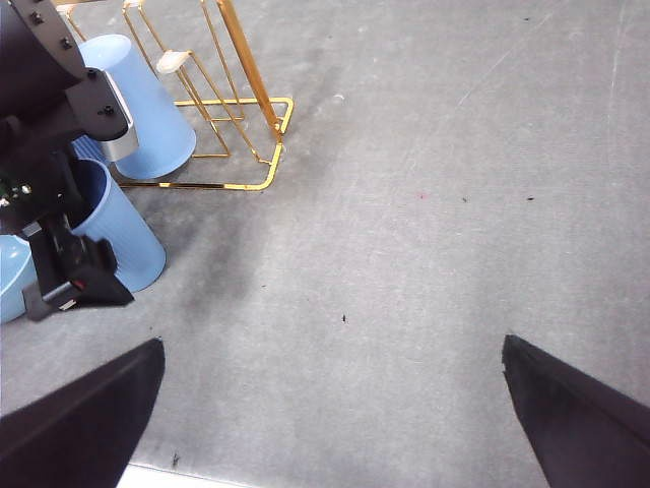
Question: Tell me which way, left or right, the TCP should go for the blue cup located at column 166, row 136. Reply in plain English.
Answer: That's left.

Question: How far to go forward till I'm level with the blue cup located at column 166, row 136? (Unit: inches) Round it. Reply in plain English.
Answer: Looks like 13 in.

